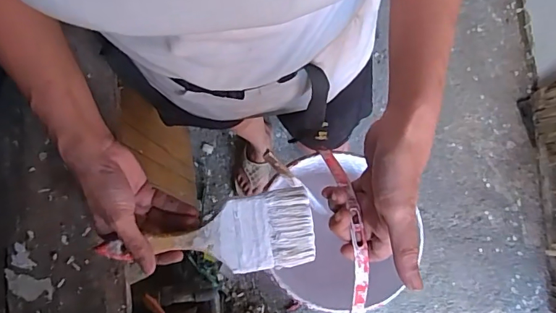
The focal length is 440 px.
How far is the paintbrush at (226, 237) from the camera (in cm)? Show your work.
Edge pixels: (97, 251), (311, 208)
Actual size across the view ≈ 21.2 cm
Size in pixels = √((311 - 97)² + (251 - 208)²) = 218 px
Distance = focal length × actual size / size in pixels = 440 × 21.2 / 218 = 42.8 cm
